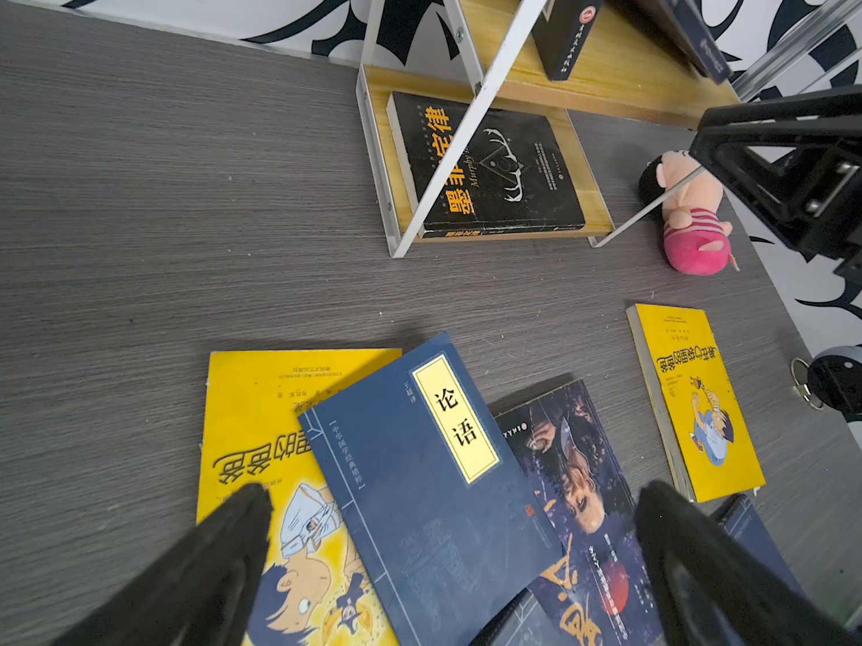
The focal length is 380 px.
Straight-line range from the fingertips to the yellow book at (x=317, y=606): 22.7 cm.
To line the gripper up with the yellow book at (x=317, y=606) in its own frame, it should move 8.5 cm left and 19.6 cm down.
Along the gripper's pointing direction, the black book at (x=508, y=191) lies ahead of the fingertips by 35.0 cm.
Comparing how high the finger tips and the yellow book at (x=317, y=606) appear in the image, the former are higher.
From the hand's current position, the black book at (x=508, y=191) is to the right.
